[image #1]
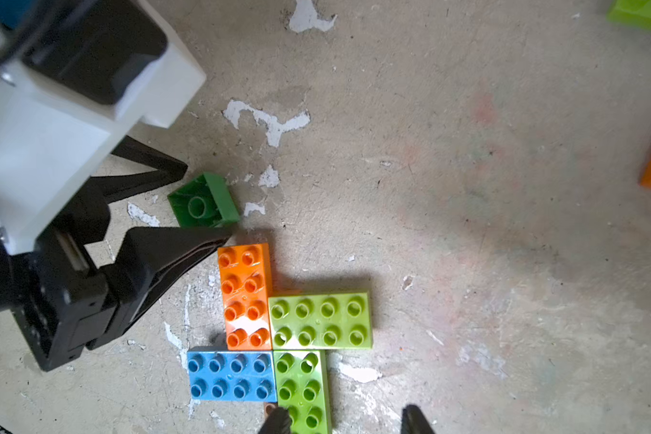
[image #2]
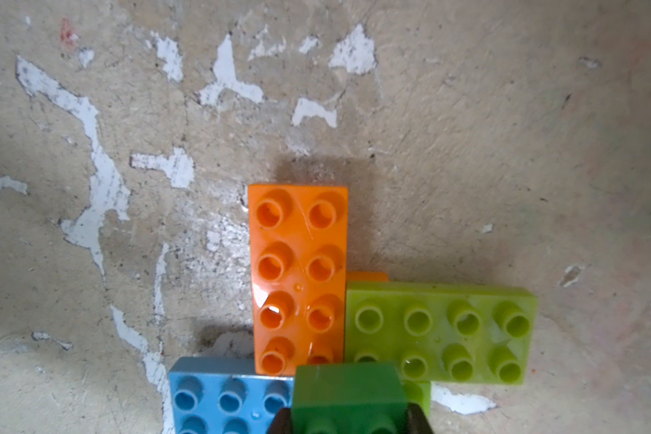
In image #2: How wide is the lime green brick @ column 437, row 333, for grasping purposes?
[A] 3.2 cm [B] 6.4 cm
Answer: [A]
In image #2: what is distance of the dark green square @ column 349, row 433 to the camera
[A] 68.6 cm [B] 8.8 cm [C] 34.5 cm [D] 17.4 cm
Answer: [B]
